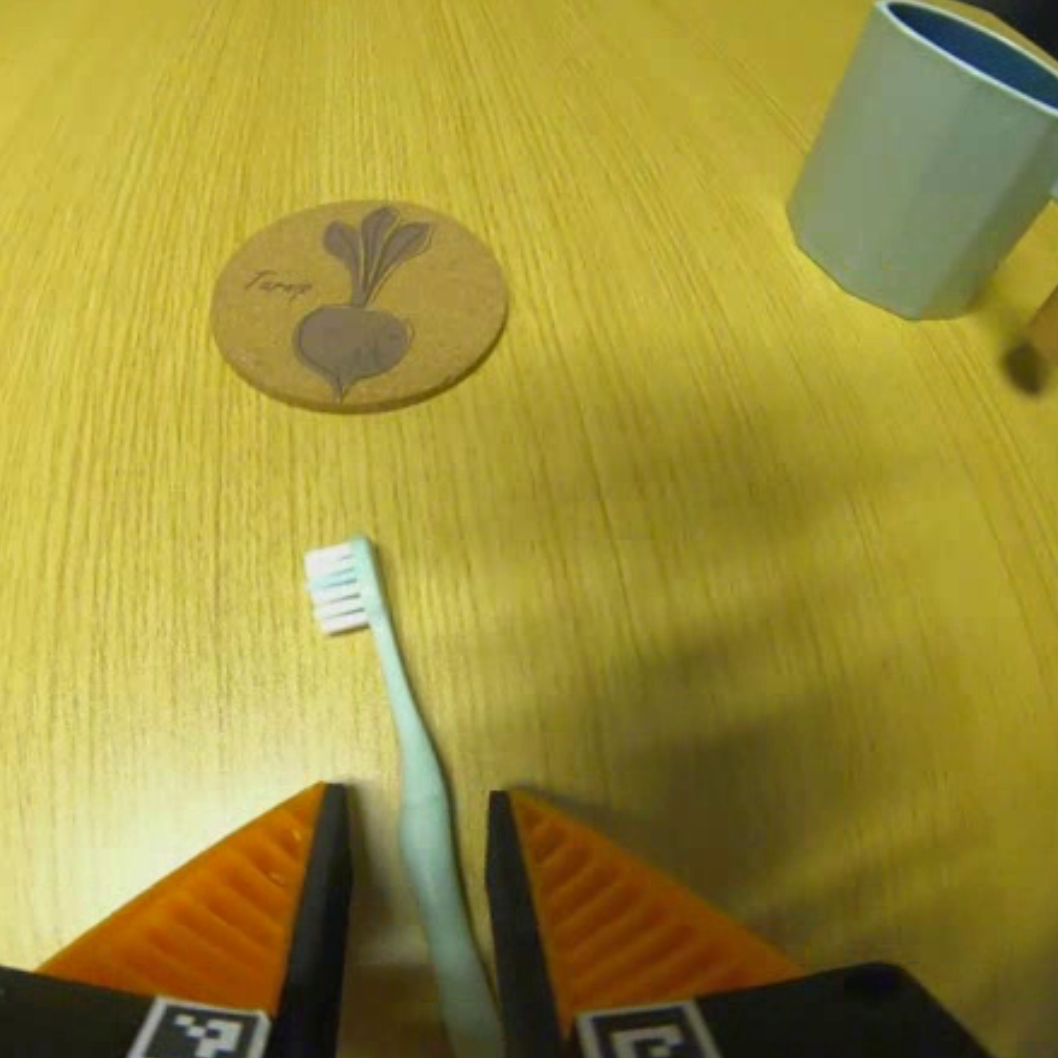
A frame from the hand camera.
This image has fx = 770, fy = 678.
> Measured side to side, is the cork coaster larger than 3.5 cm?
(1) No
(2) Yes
(2) Yes
